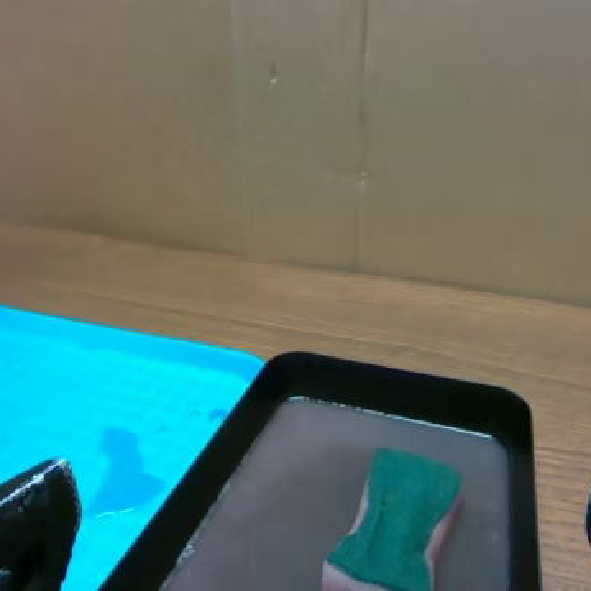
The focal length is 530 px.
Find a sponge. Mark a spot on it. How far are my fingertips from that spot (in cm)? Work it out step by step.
Where the fingertips would meet: at (328, 489), depth ~ 9.5 cm
Sponge: at (384, 557), depth ~ 26.1 cm
Forward = object depth - fingertip depth = 26.1 - 9.5 = 16.6 cm
Right of the fingertips ~ 2.7 cm
Down from the fingertips ~ 9.5 cm
Straight-line distance = sqrt(forward**2 + right**2 + down**2) = sqrt(16.6**2 + 2.7**2 + 9.5**2) = 19.3 cm
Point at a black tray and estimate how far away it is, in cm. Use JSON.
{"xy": [478, 409], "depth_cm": 37.7}
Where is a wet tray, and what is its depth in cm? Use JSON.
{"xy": [245, 531], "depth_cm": 30.4}
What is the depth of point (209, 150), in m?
0.652
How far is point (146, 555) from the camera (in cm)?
26.2
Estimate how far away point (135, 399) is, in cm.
41.4
